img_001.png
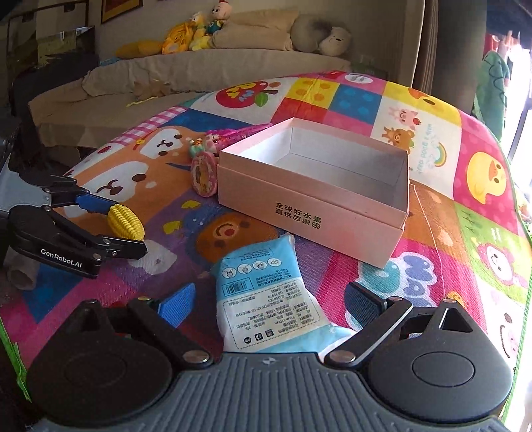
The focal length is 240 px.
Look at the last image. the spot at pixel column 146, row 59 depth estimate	130.0 centimetres.
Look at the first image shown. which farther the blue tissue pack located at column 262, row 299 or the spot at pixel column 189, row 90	The spot at pixel column 189, row 90.
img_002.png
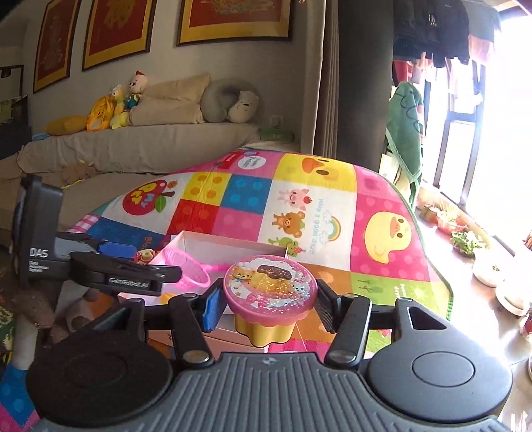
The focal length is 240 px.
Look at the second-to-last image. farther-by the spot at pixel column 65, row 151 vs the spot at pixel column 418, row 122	78.3 centimetres.
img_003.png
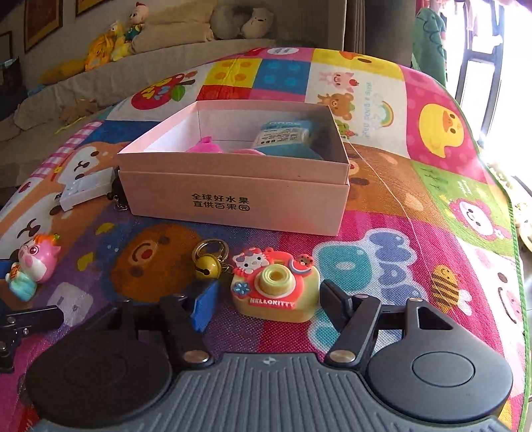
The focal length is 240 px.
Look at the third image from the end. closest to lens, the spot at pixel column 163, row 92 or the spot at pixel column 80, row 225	The spot at pixel column 80, row 225.
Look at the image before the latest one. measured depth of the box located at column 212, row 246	44.4 centimetres.
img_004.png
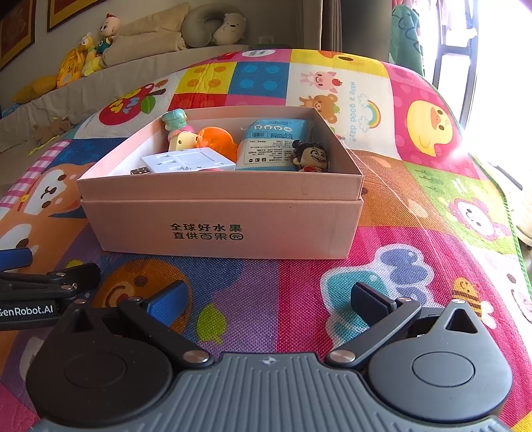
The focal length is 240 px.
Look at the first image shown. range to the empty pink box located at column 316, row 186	22.4 centimetres.
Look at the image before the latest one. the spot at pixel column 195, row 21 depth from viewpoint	90.6 centimetres.
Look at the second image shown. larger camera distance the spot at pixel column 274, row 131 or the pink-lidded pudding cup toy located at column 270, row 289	The spot at pixel column 274, row 131.
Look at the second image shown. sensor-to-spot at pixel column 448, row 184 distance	242.3 centimetres.
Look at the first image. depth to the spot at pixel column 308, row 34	97.6 centimetres.
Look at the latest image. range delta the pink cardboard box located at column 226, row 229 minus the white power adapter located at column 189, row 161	-4.7 centimetres.
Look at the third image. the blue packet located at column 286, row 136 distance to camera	26.4 centimetres.
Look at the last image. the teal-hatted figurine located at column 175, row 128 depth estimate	26.6 centimetres.
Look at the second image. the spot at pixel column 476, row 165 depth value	181.0 centimetres.
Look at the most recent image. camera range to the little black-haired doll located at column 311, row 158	21.1 centimetres.
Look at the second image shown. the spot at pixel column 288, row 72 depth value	118.2 centimetres.
